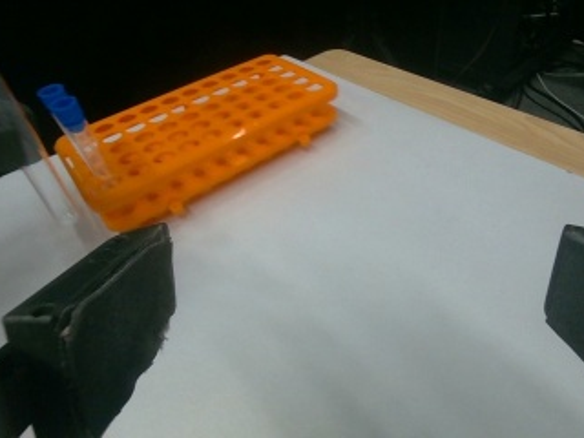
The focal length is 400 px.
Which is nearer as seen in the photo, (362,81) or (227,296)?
(227,296)

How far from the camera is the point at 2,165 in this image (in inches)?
7.83

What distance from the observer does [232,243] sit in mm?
315

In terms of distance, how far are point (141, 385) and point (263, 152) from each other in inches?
8.34

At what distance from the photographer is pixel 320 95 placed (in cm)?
37.2

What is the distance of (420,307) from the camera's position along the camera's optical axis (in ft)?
0.821

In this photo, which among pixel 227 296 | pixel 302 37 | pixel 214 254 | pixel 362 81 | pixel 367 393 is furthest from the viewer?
pixel 302 37

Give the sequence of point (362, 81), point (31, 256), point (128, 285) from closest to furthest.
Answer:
point (128, 285) < point (31, 256) < point (362, 81)

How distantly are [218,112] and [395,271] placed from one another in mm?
217

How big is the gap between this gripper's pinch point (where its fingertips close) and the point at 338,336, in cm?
15.0

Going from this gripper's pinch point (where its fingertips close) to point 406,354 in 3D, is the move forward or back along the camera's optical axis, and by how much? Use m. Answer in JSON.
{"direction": "forward", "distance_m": 0.118}

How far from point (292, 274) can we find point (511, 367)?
0.148m

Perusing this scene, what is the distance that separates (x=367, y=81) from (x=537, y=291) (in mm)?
362

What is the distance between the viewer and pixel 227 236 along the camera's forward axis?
1.059 feet

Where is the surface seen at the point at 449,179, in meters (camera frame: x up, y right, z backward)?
(0.034, 0.136, -0.332)

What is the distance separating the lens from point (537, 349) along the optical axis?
0.219 m

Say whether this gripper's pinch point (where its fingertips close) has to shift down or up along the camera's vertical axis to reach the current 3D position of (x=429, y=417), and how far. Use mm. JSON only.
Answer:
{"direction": "down", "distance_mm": 98}

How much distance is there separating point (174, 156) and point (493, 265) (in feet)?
0.852

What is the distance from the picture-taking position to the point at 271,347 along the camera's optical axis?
24.7 centimetres

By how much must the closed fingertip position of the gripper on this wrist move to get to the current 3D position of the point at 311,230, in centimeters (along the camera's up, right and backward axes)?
(-0.3, -0.1, -20.2)

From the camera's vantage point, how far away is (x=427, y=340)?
234mm

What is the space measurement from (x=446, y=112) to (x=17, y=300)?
443mm

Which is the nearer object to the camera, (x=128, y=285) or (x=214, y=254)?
(x=128, y=285)

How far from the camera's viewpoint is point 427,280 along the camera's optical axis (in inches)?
10.40

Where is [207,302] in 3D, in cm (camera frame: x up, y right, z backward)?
(-5.7, -5.8, -27.9)

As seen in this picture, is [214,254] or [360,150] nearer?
[214,254]

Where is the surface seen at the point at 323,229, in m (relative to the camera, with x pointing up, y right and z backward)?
(-0.008, 0.026, -0.313)
